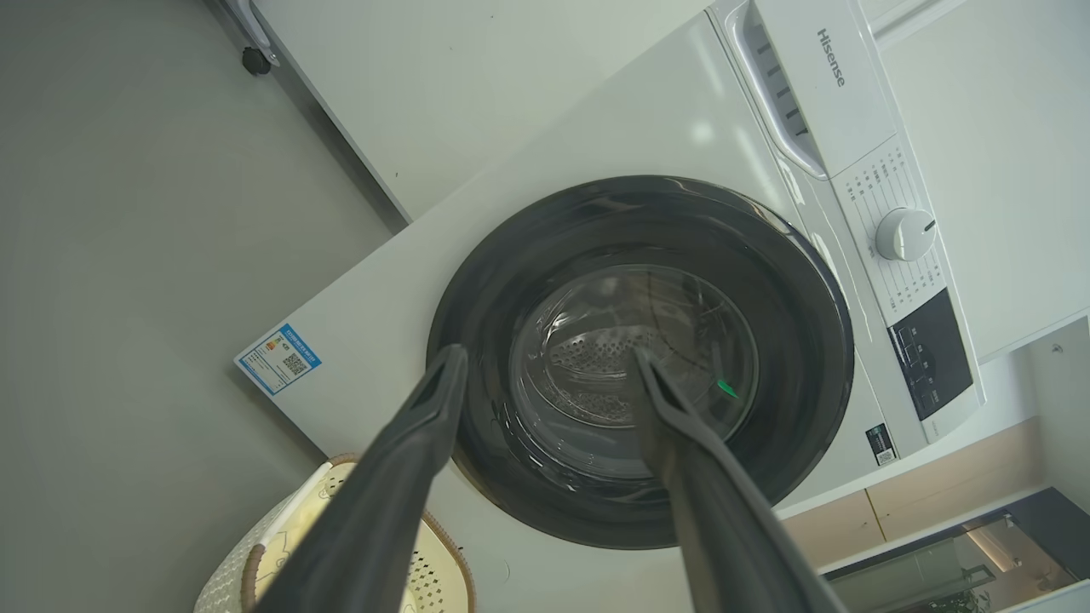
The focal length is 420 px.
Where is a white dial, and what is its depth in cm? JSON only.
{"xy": [902, 234], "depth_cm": 42.3}
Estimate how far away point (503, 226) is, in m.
0.43
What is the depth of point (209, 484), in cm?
49.8
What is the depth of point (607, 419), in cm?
58.8
